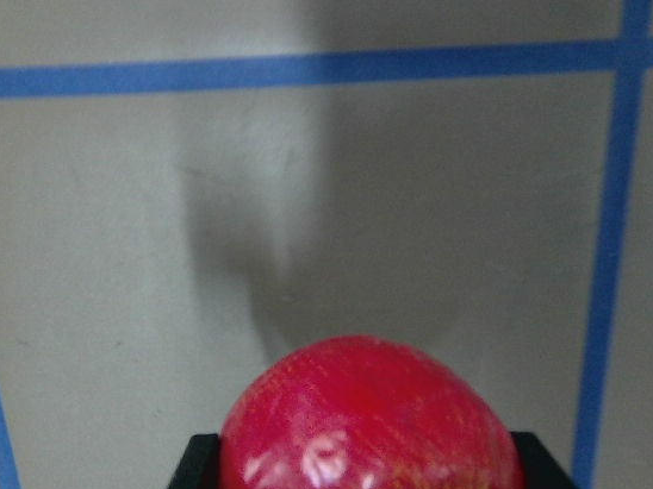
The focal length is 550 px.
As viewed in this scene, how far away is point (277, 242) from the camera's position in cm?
20.1

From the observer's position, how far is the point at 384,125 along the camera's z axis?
0.190m

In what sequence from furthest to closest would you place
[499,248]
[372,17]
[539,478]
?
[499,248] → [372,17] → [539,478]

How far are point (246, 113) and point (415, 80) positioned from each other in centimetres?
5.8

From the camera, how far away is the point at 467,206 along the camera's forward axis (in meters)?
0.197

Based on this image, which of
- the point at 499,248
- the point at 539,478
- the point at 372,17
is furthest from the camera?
the point at 499,248

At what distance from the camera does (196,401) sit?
0.218m

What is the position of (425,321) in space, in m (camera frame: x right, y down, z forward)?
(0.038, 0.029, 0.210)

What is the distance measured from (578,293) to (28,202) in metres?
0.204

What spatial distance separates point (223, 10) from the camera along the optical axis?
17.9cm

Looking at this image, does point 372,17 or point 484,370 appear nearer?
point 372,17

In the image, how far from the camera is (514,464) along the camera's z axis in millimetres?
136

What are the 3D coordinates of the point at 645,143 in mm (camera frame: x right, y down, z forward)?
(111, -35, 191)

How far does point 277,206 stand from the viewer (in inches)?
7.75

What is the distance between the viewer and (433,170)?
0.636 ft

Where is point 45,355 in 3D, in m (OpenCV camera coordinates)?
(-0.108, 0.043, 0.212)

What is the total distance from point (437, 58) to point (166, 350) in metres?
0.145

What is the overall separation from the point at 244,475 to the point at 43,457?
0.143 meters

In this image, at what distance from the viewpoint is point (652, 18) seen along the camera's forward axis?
18.0 centimetres

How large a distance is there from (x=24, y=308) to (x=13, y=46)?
94 millimetres

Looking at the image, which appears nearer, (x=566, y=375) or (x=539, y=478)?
(x=539, y=478)

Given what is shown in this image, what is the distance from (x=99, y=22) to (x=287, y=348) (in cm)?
13.1
